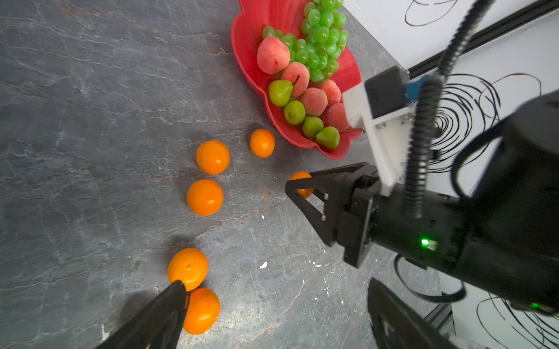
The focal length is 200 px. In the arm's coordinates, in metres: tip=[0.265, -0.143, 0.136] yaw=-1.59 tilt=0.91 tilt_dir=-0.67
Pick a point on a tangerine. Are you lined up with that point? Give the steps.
Tangerine: pixel (213, 156)
Where the gripper would land if lowered vertically: (205, 257)
Gap right in the picture: about -0.001 m
Gap up in the picture: about 0.088 m
Picture right, in the arm's axes = (cos(yaw), sin(yaw)) = (cos(-1.59), sin(-1.59)) = (-0.019, -1.000)
Picture up, in the arm's axes = (-sin(yaw), cos(yaw)) = (1.000, -0.019)
Move = gap right * picture right + gap up * picture up = -0.001 * (-0.019, -1.000) + 0.088 * (1.000, -0.019) = (0.088, -0.001) m
Goal = tip + move = (0.265, -0.143) + (0.088, -0.001) = (0.353, -0.144) m
Length of the move = sqrt(0.088^2 + (-0.001)^2) = 0.088 m
Lined up (within 0.02 m)? 0.088 >= 0.02, so no
